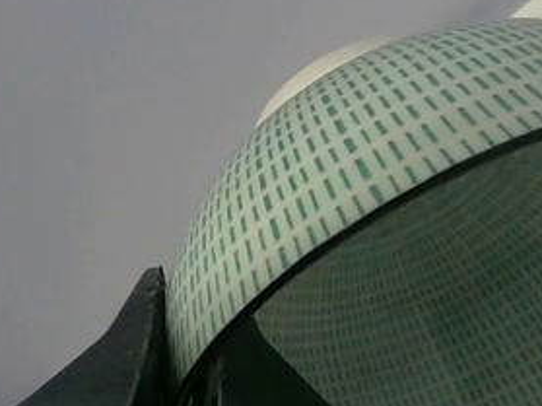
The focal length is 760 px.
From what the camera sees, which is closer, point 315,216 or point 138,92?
point 315,216

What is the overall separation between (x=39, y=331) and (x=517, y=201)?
0.53 m

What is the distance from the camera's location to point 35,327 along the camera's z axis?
2.058 ft

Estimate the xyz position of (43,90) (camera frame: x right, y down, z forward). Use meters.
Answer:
(-0.133, -0.066, 0.435)

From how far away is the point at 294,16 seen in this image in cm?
44.5

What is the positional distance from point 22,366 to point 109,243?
0.614ft

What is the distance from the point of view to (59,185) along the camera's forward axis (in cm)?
50.1

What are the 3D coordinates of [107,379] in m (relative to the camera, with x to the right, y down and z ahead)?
(-0.020, 0.022, 0.092)

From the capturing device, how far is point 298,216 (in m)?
0.10

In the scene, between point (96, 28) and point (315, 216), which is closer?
point (315, 216)

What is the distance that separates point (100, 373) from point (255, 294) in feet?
0.07

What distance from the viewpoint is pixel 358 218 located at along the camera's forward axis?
96mm

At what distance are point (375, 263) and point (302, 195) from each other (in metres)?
0.08

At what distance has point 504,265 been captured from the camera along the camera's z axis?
17.6cm

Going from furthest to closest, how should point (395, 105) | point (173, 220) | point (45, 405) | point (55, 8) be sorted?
point (173, 220)
point (55, 8)
point (395, 105)
point (45, 405)

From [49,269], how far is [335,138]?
497mm

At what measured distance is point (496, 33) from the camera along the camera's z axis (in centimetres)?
11.6

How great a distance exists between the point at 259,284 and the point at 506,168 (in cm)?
8.7

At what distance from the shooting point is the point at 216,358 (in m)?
0.11

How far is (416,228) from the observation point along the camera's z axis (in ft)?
0.58

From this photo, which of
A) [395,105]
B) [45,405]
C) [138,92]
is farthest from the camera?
[138,92]

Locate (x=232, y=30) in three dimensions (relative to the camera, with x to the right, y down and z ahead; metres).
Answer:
(-0.023, -0.101, 0.440)

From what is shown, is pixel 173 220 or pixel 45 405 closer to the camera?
pixel 45 405
